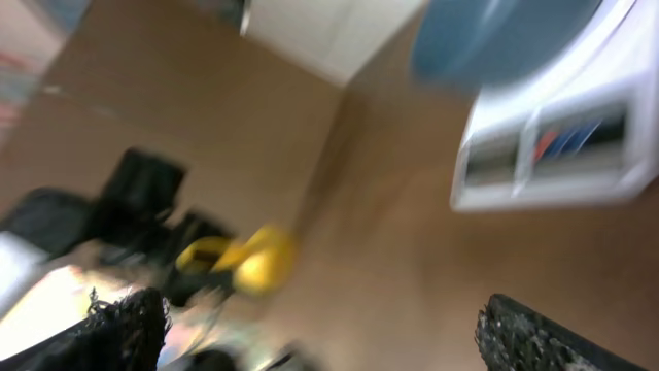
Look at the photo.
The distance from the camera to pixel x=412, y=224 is 408 millimeters.
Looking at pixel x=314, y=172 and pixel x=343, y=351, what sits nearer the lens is pixel x=343, y=351.
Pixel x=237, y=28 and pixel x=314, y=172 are 497 millimeters apart.
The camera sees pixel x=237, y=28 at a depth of 1010 millimeters.
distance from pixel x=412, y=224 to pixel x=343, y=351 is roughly 209 millimeters
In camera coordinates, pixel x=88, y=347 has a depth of 66 millimeters.
